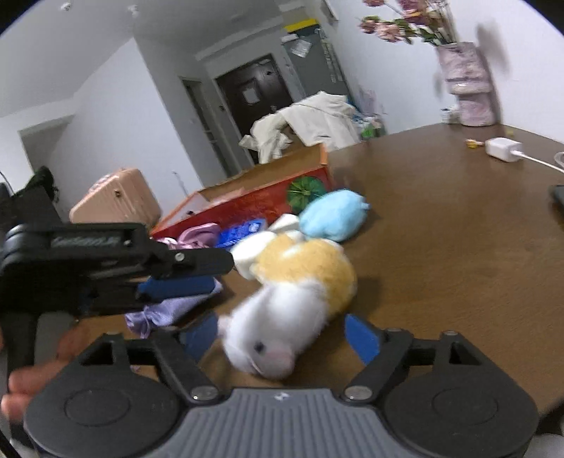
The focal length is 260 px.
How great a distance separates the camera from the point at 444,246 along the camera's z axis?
8.57 inches

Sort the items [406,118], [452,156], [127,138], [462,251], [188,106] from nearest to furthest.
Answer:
[462,251]
[452,156]
[406,118]
[127,138]
[188,106]

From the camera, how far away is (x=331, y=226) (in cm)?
29.1

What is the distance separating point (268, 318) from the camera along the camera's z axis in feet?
0.548

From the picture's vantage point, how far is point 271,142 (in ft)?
4.027

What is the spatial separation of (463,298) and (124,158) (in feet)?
11.751

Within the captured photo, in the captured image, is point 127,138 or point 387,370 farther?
point 127,138

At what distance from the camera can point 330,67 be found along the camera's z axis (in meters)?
2.479

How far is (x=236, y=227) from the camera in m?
0.397

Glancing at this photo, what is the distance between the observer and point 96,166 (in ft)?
9.142

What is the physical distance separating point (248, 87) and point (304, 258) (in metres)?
5.035

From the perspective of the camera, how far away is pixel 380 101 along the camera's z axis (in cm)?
167.0

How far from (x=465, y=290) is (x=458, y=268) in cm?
2.8

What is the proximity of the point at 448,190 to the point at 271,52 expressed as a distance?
4.936 m

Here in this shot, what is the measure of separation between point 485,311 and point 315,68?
3253 mm

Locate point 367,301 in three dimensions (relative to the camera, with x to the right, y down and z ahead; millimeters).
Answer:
(69, 39, 206)

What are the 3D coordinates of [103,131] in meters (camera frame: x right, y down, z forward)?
(-2.352, -1.595, 2.540)

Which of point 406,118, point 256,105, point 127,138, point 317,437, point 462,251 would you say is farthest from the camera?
point 256,105

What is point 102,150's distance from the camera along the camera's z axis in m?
2.675

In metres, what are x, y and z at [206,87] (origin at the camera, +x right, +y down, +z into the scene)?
(-1.350, -2.913, 3.778)

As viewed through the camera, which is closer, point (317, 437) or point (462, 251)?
point (317, 437)

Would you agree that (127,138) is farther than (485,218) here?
Yes

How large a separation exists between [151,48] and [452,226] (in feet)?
12.384
